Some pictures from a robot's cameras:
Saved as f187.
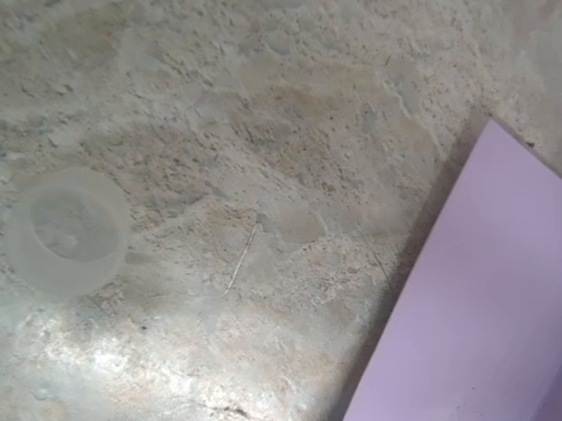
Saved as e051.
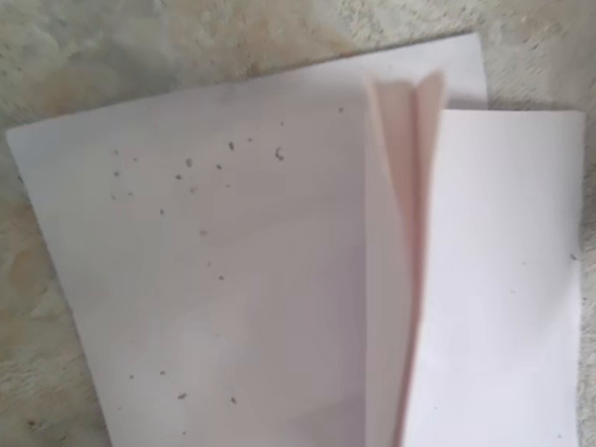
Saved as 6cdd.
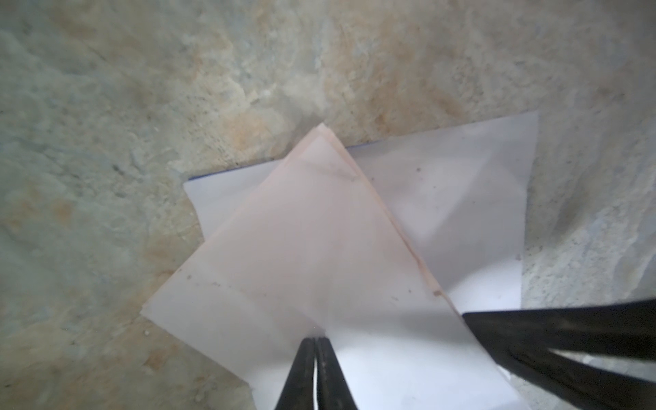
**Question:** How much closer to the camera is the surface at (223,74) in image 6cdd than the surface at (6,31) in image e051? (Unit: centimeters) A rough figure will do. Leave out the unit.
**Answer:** 6

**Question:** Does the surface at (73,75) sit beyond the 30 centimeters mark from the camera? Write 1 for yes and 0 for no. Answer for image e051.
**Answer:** 0

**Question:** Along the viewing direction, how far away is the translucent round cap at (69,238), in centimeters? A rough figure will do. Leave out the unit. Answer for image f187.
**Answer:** 12

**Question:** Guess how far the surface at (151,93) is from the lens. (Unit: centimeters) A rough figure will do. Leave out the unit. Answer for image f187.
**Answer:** 12

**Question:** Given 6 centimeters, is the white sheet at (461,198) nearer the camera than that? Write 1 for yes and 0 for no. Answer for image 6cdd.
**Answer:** 0

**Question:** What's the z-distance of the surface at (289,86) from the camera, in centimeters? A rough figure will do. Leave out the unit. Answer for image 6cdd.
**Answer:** 7

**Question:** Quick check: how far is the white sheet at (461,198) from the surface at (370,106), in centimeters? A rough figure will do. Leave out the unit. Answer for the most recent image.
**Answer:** 5

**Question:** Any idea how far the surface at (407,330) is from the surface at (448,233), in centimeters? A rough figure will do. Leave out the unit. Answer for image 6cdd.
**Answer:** 4

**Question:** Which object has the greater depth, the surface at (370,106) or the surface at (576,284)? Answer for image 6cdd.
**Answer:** surface at (576,284)

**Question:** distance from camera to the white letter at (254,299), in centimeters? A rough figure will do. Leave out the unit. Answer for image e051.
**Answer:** 15

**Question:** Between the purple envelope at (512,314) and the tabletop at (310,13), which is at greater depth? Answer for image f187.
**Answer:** purple envelope

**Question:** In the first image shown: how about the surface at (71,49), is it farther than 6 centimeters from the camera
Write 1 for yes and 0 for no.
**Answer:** 1

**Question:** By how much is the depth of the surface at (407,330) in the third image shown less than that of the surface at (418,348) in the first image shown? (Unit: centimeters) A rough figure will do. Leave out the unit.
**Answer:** 7

